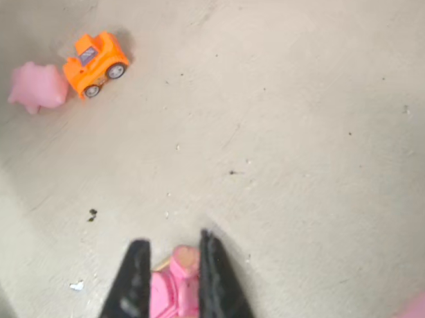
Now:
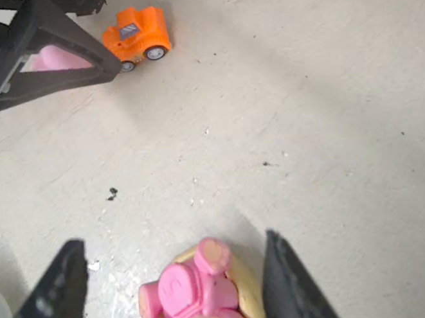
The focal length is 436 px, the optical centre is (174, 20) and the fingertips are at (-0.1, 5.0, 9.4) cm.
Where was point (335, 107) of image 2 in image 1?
[291, 115]
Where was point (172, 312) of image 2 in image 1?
[152, 317]
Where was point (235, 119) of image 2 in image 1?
[202, 134]
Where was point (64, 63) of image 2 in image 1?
[40, 92]
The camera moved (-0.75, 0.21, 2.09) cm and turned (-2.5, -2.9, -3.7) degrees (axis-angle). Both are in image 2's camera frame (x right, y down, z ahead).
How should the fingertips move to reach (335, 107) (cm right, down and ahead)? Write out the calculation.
Match in image 1: (291, 115)
Lens distortion: small
Corrected for the turn = (291, 115) rotated by (2.5, 2.9, 3.7) degrees = (308, 105)
Disparity in x = 308 - 335 = -27 px
Pixels from centre = 308 - 174 = 134 px
Depth = (focal length * move right - pixels from centre * move ahead) / disparity = (436 * (-0.75) - 134 * 2.09) / (-27) = (-327 - 280.06) / (-27) = -607.06 / (-27) = 22.5 cm
Right of the camera: about 8.3 cm
Down from the camera: about 4.2 cm
From the fingertips = (right, down, depth) - fingertips = (8.3, 4.2, 22.5) - (-0.1, 5.0, 9.4) = (8.4, -0.8, 13.1) cm
If I closed now, would that point be between the fingertips? no
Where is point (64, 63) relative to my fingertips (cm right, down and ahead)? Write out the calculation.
Match in image 1: (40, 92)
Lens distortion: small
Corrected for the turn = (40, 92) rotated by (2.5, 2.9, 3.7) degrees = (61, 64)
Disparity in x = 61 - 64 = -3 px, too small to triangulate
Depth: about 25.3 cm
Right of the camera = (x - centre x) * depth / focal length = (64 - 174) * 25.3 / 436 = -6.4 cm
Down from the camera = (y - centre y) * depth / focal length = (63 - 20) * 25.3 / 436 = 2.5 cm
From the fingertips = (right, down, depth) - fingertips = (-6.4, 2.5, 25.3) - (-0.1, 5.0, 9.4) = (-6.3, -2.5, 15.9) cm
If I closed now, would that point be between the fingertips? no
